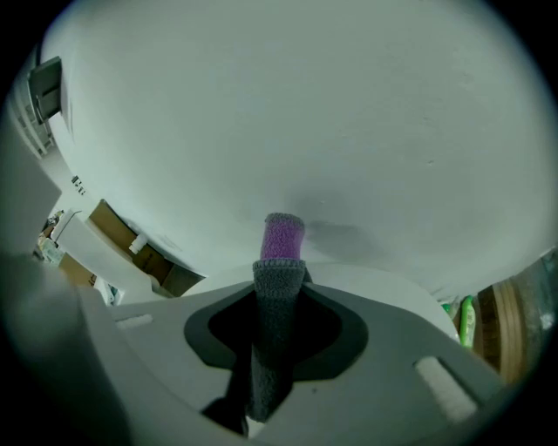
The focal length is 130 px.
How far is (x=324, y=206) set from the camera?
85 millimetres

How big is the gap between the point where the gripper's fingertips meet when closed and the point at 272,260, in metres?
0.035

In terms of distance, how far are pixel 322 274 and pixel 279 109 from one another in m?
0.141

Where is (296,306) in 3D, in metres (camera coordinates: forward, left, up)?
(0.084, -0.012, -0.063)

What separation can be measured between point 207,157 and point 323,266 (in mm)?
146

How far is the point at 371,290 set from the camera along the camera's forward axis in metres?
0.106

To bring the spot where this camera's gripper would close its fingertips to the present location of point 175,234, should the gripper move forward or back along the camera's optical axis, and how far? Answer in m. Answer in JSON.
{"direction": "forward", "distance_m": 0.134}

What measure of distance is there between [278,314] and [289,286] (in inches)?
0.87

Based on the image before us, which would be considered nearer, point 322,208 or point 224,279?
point 322,208

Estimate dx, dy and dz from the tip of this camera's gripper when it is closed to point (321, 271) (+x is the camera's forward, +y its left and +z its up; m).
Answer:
(0.025, -0.052, -0.003)

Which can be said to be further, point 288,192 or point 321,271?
point 321,271

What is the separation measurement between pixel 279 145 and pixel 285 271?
0.243 ft

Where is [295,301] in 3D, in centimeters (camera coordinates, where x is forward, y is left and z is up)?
(8.4, -1.2, -5.8)

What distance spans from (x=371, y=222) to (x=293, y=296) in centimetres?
7.6

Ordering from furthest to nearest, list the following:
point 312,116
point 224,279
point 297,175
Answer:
1. point 224,279
2. point 297,175
3. point 312,116

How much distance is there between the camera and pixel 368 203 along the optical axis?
2.86 inches

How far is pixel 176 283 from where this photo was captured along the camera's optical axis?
0.714m

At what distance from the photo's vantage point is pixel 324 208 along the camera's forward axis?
0.283ft

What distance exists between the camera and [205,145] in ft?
0.236

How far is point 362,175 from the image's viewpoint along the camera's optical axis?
6.1 centimetres

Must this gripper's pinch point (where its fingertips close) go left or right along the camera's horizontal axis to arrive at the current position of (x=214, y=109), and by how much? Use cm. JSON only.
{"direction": "left", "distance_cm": 2.8}

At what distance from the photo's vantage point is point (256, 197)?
0.313ft

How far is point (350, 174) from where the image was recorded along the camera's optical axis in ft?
0.208

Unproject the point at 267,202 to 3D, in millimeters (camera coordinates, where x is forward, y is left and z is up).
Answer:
(96, 9, 12)

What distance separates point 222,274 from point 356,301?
15.2cm

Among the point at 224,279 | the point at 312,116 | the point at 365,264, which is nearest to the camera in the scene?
the point at 312,116
